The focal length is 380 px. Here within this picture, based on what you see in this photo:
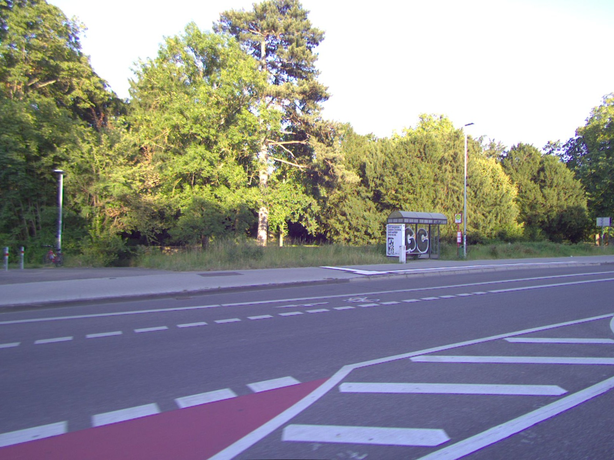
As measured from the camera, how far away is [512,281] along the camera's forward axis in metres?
12.6

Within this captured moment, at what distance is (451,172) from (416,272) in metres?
42.1

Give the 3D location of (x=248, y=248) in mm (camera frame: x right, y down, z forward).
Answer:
(-2828, 894, 18237)

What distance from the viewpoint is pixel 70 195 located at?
20.7 metres

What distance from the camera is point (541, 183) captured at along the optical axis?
56.8 meters

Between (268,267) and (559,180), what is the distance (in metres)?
56.2

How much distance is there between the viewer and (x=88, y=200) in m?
21.8

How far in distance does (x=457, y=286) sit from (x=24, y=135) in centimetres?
2238

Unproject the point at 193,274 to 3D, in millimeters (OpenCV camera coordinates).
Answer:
(-4024, 1523, 13171)

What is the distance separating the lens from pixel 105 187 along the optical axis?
19146 mm

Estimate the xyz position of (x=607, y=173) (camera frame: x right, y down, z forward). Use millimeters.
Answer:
(50278, -9159, 65481)

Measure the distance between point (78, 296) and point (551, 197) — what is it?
6175 centimetres

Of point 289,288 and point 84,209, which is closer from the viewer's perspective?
point 289,288

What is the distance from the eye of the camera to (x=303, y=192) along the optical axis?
154 ft

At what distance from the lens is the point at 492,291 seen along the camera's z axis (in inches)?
404

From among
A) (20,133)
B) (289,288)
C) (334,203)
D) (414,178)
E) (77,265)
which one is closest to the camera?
(289,288)

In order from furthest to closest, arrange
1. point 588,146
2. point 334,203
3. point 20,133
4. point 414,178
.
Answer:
point 588,146, point 334,203, point 414,178, point 20,133

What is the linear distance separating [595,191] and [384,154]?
4159 centimetres

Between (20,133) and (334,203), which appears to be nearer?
(20,133)

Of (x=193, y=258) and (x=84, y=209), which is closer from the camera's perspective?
(x=193, y=258)

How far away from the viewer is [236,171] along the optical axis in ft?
82.9

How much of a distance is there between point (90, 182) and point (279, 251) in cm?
1016

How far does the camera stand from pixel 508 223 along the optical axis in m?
51.5
